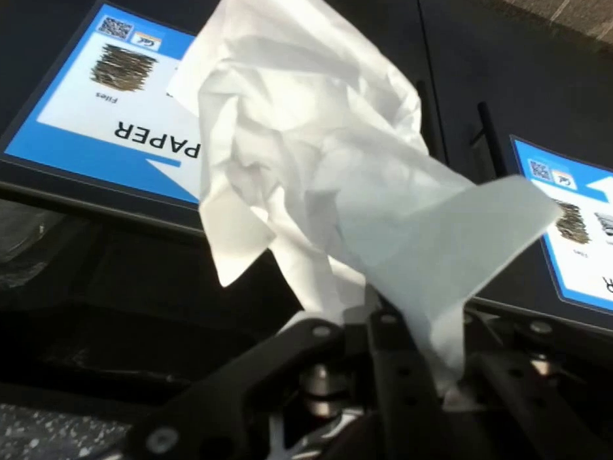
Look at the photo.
[request] Distance from camera to the surface at [57, 47] minus distance to the surface at [431, 326]: what is it?
(A) 14.5 centimetres (B) 30.3 centimetres
[reply] B
[request] How far into the scene is the surface at [165, 315], counting from the camera?
(A) 115.1 centimetres (B) 71.6 centimetres
[reply] B
[request] Estimate how far from the lens the surface at [492, 373] is.
(A) 15.2 centimetres (B) 9.6 centimetres
[reply] B
[request] I'd like to know the distance between the surface at [492, 373] and the surface at [101, 216].
(A) 31.6 centimetres (B) 18.1 centimetres (C) 10.4 centimetres
[reply] A
